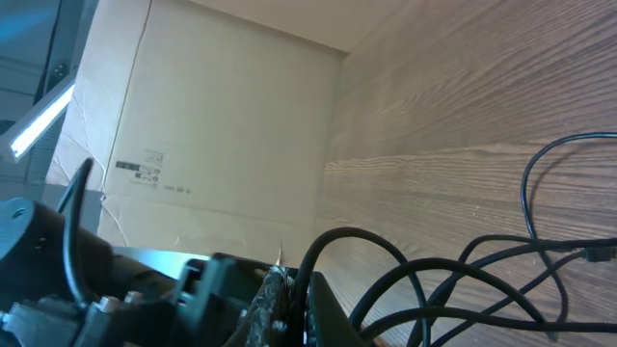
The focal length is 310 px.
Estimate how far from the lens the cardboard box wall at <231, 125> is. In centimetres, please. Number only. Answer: 102.4
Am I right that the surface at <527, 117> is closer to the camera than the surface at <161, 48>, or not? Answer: yes
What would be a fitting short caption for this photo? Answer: Black cables on a wood-grain surface
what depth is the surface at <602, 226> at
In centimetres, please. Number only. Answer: 27.4
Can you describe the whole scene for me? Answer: The view is tilted, with a wood-grain surface on the right and several loose black cables running across it. A pale cardboard panel with small printed markings stands at the upper left. Dark equipment fills the lower left, and a bright strip light shows at the left edge.
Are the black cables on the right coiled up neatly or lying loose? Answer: Lying loose
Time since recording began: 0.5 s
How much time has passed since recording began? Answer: 0.5 s
